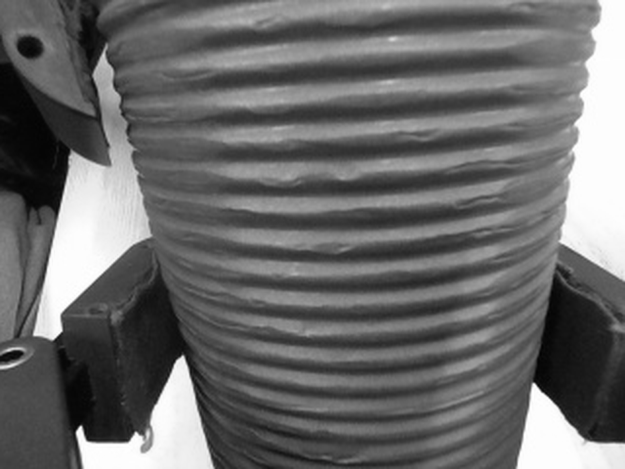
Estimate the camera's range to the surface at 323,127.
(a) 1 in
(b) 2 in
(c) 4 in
(b) 2 in
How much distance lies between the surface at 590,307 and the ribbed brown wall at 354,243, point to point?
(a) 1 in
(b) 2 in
(b) 2 in
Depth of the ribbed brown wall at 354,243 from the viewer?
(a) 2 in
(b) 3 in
(a) 2 in
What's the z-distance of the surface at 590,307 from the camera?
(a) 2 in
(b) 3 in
(b) 3 in
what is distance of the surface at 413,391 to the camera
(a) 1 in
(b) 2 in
(b) 2 in
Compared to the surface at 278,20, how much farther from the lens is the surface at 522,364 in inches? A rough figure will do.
1 in
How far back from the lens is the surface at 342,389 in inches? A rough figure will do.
2 in
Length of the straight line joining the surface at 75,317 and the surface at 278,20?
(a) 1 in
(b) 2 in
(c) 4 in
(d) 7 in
(b) 2 in
